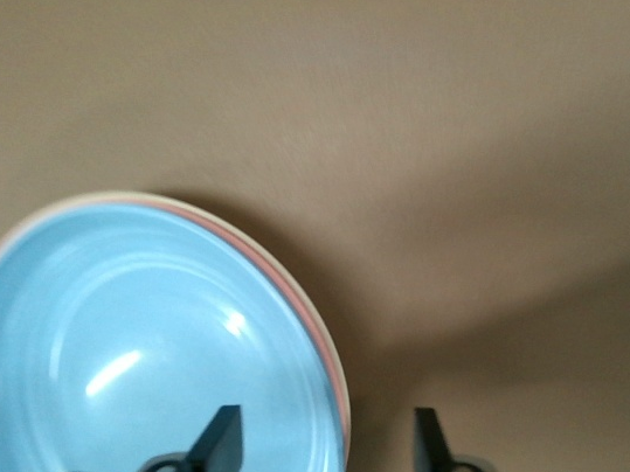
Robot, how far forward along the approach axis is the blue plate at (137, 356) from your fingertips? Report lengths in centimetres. About 5.9 centimetres.
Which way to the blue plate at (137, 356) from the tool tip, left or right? Left.
